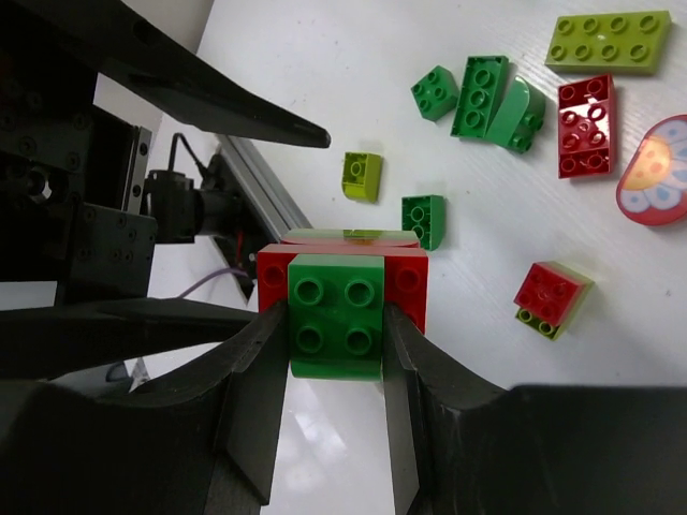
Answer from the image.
- What's the z-distance of the point at x=239, y=453 from the camera (millimeters)? A rough figure will do.
- Around 81 millimeters
- What's the z-distance of the point at x=300, y=158 from the camera (millimeters)? A rough figure will do.
- Around 501 millimeters
- What's the z-distance of the point at x=236, y=394 from the camera (millimeters)? A rough figure will do.
- Around 79 millimeters
- What's the z-distance of the point at x=338, y=70 from the camera (millimeters)? A rough figure will do.
- Around 452 millimeters
- What's the z-distance of the point at x=470, y=259 from the camera (millimeters)? A rough figure will do.
- Around 353 millimeters
- What's the z-distance of the point at x=181, y=393 from the camera (millimeters)? A rough figure will do.
- Around 68 millimeters
- How much distance separates the camera from the point at x=465, y=393 (millimeters)? A rough figure will do.
- Around 70 millimeters
- Measure the straight-line distance from the point at x=465, y=393 to the point at x=470, y=259. (in millimeters) A rough figure will do.
- Around 294 millimeters
